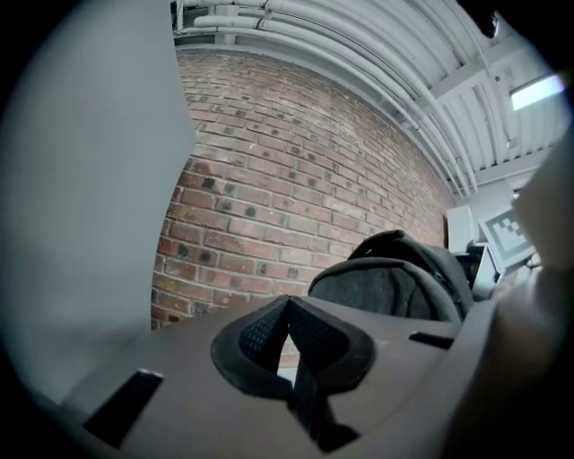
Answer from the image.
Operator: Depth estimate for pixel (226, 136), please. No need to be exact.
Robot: Approx. 17 in.
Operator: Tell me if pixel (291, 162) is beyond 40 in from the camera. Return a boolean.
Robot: False
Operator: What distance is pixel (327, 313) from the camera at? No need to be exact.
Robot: Approx. 3 in.
